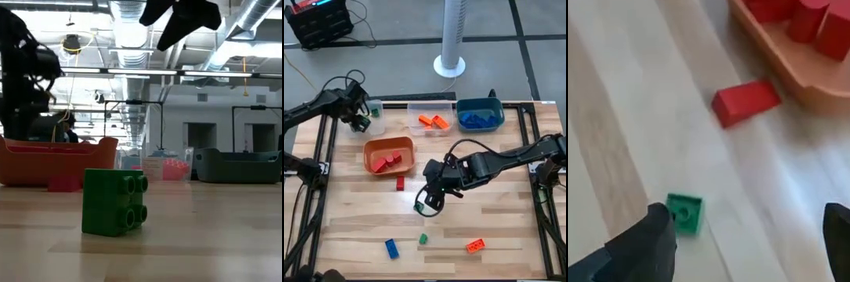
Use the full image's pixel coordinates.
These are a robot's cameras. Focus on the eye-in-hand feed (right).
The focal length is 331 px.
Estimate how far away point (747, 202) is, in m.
0.308
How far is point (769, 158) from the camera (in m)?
0.316
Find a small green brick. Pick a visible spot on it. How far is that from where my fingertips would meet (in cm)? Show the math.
Where the fingertips would meet: at (747, 219), depth ≈ 10.9 cm
Small green brick: at (683, 213), depth ≈ 29.8 cm
Ahead = object depth - fingertip depth = 29.8 - 10.9 = 18.9 cm
Right of the fingertips ≈ -3.9 cm
Down from the fingertips ≈ 2.6 cm
Straight-line distance = √(ahead² + right² + down²) = √(18.9² + (-3.9)² + 2.6²) = 19.5 cm
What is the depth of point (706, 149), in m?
0.324
